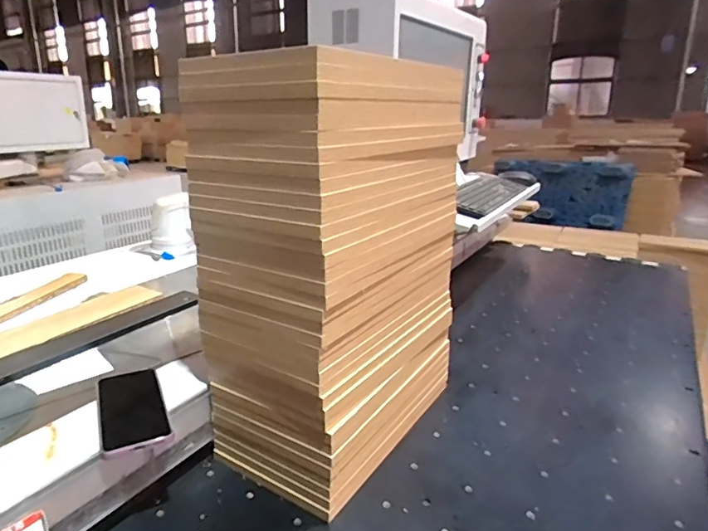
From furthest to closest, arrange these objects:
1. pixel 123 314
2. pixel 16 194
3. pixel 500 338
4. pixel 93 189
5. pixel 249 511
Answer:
pixel 93 189 > pixel 16 194 > pixel 500 338 > pixel 123 314 > pixel 249 511

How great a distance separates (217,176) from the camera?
1.783ft

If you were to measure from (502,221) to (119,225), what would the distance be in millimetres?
1924

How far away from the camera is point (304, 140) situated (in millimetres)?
468

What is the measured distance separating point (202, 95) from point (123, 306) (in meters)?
0.529

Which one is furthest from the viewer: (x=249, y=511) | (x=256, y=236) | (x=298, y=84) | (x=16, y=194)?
(x=16, y=194)

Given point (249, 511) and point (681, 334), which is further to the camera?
point (681, 334)

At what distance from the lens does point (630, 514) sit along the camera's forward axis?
0.630m

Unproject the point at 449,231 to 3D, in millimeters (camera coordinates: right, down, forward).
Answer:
(148, -54, 778)

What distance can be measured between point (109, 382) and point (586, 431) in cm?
70.6

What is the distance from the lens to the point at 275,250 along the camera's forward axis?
0.524 m

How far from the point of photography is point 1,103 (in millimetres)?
2284

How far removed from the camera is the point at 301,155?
47.3cm

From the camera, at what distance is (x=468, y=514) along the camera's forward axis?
0.614 metres

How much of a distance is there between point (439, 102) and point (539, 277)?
37.08 inches

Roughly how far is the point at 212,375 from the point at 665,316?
102.4cm

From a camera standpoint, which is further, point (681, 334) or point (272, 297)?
point (681, 334)

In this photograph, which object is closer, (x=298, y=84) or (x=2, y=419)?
(x=298, y=84)

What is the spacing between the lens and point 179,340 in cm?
79.2

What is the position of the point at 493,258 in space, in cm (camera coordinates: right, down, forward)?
(46.5, -2.7, 168.3)

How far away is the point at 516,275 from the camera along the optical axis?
1.488 metres

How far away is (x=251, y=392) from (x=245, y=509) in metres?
0.142

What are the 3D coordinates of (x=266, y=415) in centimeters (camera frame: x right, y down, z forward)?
(-11.2, 18.7, 61.2)
